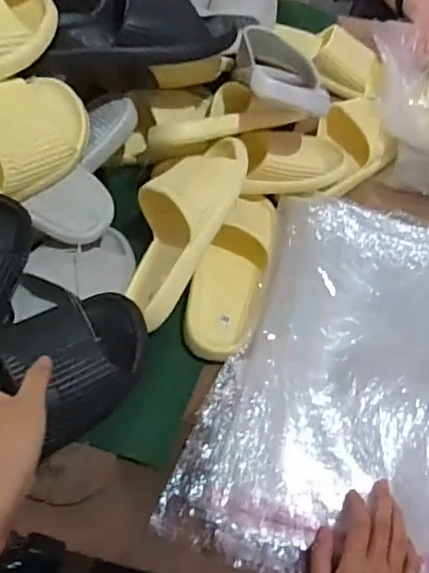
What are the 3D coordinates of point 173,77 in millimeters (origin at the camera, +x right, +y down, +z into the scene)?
(-51, -271, 711)

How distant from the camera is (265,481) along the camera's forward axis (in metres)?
0.474

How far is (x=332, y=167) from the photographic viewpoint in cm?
67.0

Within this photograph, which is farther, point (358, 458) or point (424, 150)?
point (424, 150)

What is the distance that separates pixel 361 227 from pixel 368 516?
324mm

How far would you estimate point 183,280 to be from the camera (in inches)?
22.00

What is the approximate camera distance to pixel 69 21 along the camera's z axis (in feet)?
2.090

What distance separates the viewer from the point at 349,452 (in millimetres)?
499

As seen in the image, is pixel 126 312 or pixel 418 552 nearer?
pixel 418 552

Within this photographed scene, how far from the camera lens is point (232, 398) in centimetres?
52.9

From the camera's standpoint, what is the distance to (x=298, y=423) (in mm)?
509

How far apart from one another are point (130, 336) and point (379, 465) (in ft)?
0.919

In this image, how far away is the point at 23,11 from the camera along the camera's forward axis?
1.808ft

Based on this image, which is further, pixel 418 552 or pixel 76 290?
pixel 76 290

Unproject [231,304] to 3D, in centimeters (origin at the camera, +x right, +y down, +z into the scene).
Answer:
(2.1, 2.2, 60.0)

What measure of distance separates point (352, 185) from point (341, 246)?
0.139 metres

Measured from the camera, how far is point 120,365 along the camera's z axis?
1.677ft

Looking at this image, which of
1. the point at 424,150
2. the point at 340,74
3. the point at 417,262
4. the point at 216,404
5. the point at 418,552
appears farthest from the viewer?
the point at 340,74

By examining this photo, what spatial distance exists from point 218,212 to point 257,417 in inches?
8.61

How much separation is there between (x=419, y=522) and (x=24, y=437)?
35.8 cm

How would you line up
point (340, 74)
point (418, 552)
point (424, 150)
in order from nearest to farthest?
1. point (418, 552)
2. point (424, 150)
3. point (340, 74)

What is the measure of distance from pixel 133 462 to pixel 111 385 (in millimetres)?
84

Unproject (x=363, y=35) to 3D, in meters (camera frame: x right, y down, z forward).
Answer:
(0.250, -0.414, 0.875)
